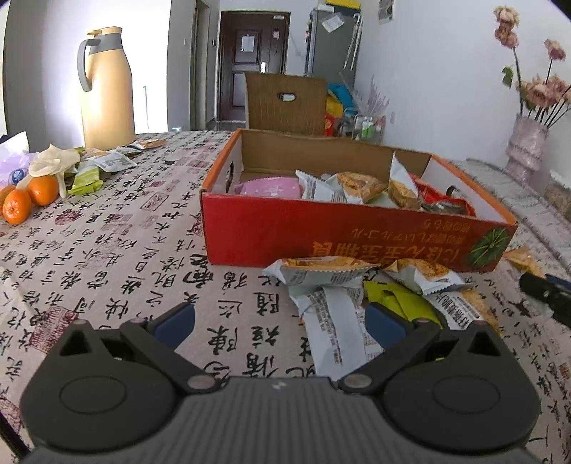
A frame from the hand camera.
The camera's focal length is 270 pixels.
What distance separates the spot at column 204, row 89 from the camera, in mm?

Approximately 3292 millimeters.

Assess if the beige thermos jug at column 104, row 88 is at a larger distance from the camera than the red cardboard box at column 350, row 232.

Yep

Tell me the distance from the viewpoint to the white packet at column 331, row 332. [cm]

Estimated at 15.6 centimeters.

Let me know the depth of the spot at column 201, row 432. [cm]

4.1 centimeters.

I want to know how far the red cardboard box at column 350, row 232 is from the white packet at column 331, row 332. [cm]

Around 8.1 centimeters, point to point.

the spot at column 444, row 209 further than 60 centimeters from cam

Nope

